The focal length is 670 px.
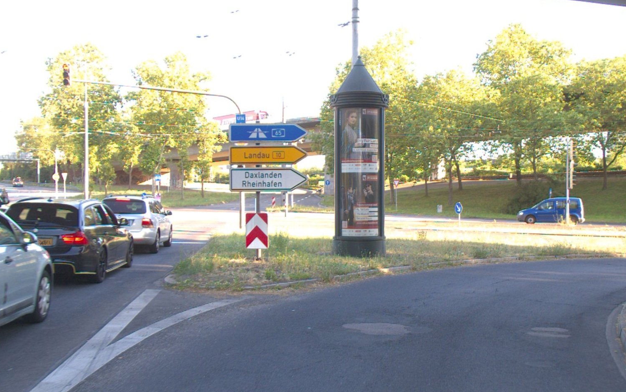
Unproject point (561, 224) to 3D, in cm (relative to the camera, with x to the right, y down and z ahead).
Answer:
(1601, 178, 4281)

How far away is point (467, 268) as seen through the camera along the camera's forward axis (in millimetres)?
18259

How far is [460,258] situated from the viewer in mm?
19277

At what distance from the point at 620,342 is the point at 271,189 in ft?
26.9

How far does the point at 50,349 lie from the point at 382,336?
3803mm

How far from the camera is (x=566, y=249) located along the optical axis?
22427 millimetres

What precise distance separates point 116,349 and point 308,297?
4.80 meters

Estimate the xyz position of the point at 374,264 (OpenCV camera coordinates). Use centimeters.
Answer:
(153, 161, 1661)

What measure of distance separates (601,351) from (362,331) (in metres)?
2.89

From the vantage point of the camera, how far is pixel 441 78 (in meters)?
64.7

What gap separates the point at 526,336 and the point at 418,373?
113 inches

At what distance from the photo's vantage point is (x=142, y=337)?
25.7 ft

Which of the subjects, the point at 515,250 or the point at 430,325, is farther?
the point at 515,250

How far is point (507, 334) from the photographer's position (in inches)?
344

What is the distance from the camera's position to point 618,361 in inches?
288

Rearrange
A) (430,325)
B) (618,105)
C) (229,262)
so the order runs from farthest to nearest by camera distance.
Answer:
1. (618,105)
2. (229,262)
3. (430,325)

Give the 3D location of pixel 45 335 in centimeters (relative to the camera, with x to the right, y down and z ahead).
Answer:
(-310, 154, 781)

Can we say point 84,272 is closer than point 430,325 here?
No

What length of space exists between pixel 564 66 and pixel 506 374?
75.6m

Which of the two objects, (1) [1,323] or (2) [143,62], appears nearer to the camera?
(1) [1,323]

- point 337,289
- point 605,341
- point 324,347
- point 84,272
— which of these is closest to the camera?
point 324,347

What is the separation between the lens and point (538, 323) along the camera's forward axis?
9.80 meters

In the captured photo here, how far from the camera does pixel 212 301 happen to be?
10570 millimetres
